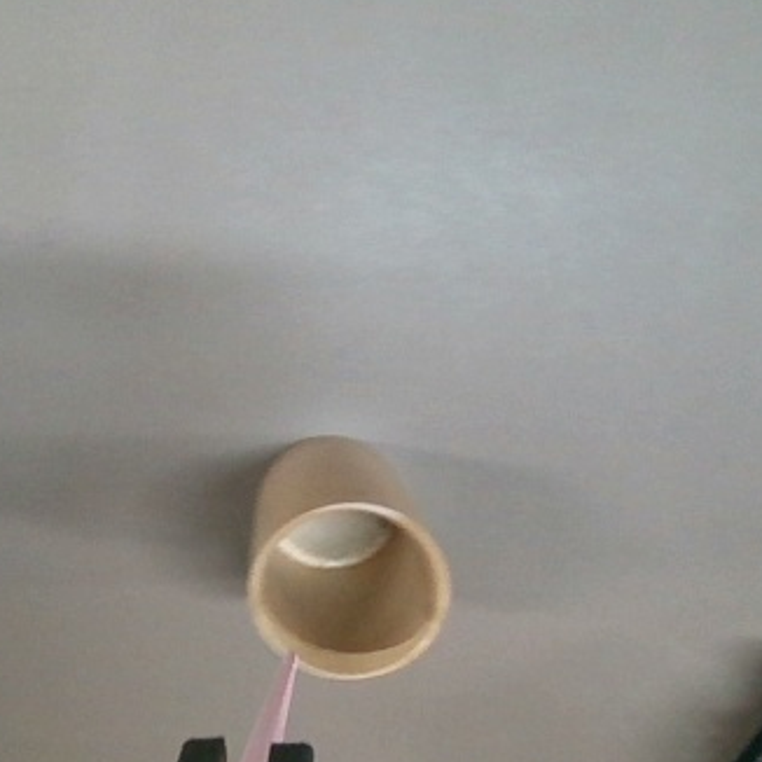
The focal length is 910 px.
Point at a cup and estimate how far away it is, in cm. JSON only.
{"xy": [351, 587], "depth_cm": 45.8}
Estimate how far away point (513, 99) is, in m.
0.442
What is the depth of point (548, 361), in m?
0.474
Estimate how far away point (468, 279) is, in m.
0.463
